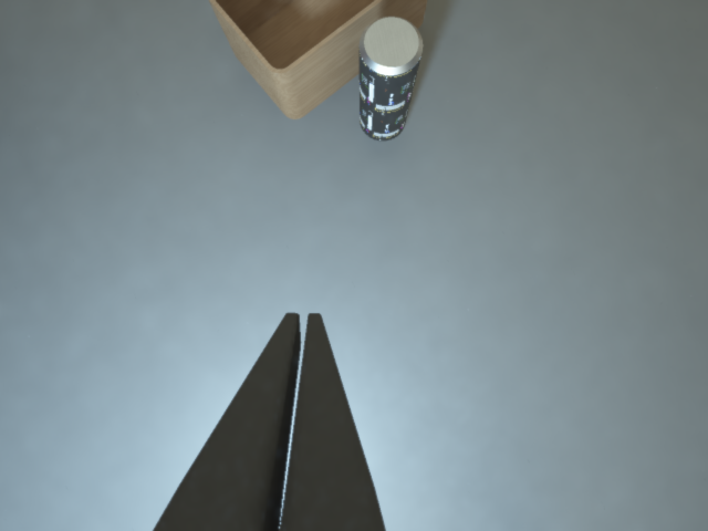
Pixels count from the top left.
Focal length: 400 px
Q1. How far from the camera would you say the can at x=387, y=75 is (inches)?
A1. 13.0 inches, roughly.

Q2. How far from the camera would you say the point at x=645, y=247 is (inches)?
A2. 17.3 inches, roughly.

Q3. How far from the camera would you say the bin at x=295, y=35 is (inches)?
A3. 18.6 inches, roughly.

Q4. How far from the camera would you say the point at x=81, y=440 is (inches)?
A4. 16.6 inches, roughly.

